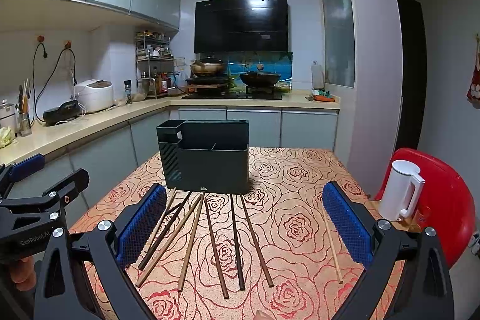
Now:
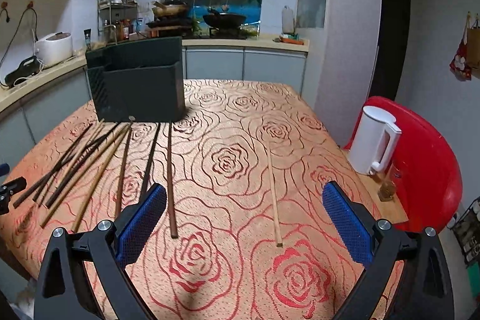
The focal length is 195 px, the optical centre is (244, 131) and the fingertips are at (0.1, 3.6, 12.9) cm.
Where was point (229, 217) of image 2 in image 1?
[306, 268]
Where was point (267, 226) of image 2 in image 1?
[331, 271]
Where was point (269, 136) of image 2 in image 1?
[323, 204]
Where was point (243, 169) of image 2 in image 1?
[309, 233]
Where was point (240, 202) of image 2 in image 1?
[311, 258]
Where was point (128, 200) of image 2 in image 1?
[226, 263]
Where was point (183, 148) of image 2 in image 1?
[259, 219]
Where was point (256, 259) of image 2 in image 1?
[327, 292]
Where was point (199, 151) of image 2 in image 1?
[273, 221]
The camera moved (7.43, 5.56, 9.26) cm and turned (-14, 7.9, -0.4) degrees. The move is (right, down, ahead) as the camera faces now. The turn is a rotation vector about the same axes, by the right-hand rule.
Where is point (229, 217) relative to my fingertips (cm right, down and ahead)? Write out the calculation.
Same point in image 1: (306, 268)
Lens distortion: too large to triangulate
Estimated depth ≈ 19.5 cm
Right of the camera ≈ -1.6 cm
Down from the camera ≈ 9.3 cm
From the fingertips = (right, down, depth) - fingertips = (-1.6, 9.3, 19.5) - (0.1, 3.6, 12.9) = (-1.7, 5.7, 6.6) cm
Between the fingers? no
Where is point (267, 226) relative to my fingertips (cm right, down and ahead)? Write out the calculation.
Same point in image 1: (331, 271)
Lens distortion: too large to triangulate
Estimated depth ≈ 18.6 cm
Right of the camera ≈ 2.4 cm
Down from the camera ≈ 10.0 cm
From the fingertips = (right, down, depth) - fingertips = (2.4, 10.0, 18.6) - (0.1, 3.6, 12.9) = (2.3, 6.4, 5.7) cm
Between the fingers? no
